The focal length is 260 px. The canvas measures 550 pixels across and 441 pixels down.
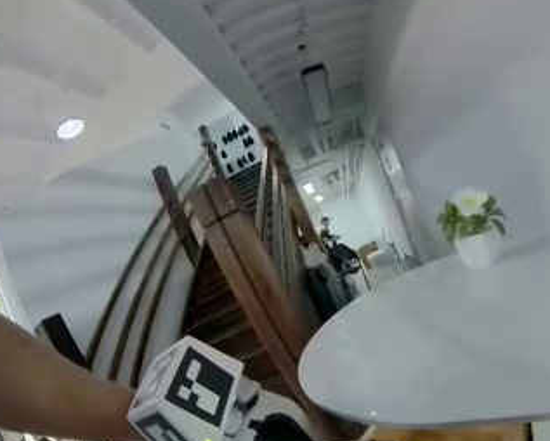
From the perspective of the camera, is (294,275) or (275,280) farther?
(294,275)

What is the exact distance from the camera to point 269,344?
40.06 inches

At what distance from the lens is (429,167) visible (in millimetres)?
2073

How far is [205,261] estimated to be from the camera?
3314 mm

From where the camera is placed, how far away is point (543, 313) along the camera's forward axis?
6.45 inches

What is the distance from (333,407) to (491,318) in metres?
0.216

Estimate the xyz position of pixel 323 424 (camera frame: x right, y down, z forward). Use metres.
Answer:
(0.156, 0.915, 0.955)

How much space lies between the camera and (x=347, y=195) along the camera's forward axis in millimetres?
5254

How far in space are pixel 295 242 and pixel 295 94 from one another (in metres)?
1.820

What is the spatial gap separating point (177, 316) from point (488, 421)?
9.079ft

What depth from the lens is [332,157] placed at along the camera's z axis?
16.474 ft

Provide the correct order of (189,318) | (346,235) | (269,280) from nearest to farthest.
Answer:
(269,280) < (189,318) < (346,235)

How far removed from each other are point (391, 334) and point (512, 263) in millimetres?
267

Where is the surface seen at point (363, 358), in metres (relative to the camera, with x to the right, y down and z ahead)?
(0.106, 0.176, 0.293)

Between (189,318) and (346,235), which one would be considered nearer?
(189,318)

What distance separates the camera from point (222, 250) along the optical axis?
1.068 meters

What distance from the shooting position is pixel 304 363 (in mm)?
380

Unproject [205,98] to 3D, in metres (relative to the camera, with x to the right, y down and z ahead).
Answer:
(-1.530, -2.568, 5.986)

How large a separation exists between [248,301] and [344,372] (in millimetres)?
787

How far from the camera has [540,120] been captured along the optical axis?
2.309 ft

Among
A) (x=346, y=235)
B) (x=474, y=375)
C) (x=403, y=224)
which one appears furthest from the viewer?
(x=346, y=235)

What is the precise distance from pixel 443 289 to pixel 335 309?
1999 millimetres
